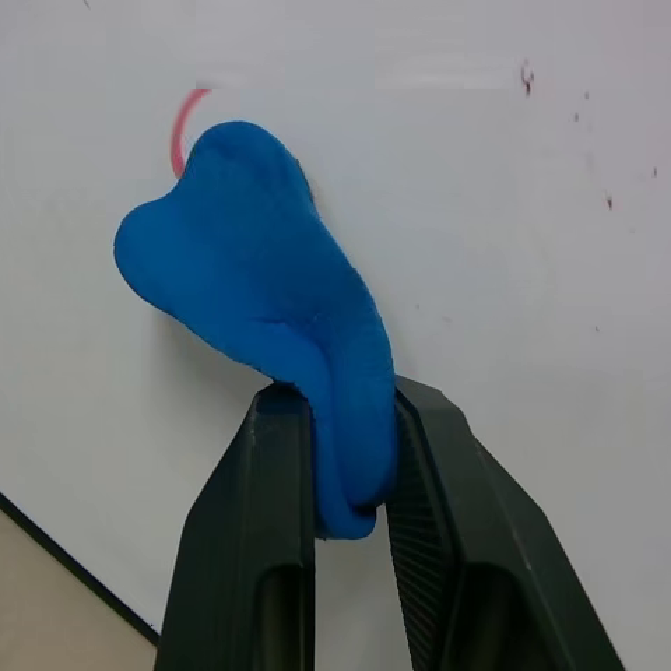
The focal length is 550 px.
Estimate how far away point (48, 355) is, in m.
0.135
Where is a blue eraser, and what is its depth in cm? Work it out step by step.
Pixel: (234, 252)
Opposite edges: (180, 180), (395, 463)
Size in the image = sqrt((395 - 180)**2 + (463 - 180)**2) = 355 px
Actual size ~ 6.2 cm
Distance = focal length * actual size / size in the image = 550 * 6.2 / 355 = 9.6 cm
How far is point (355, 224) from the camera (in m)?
0.110
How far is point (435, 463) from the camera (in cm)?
7.0
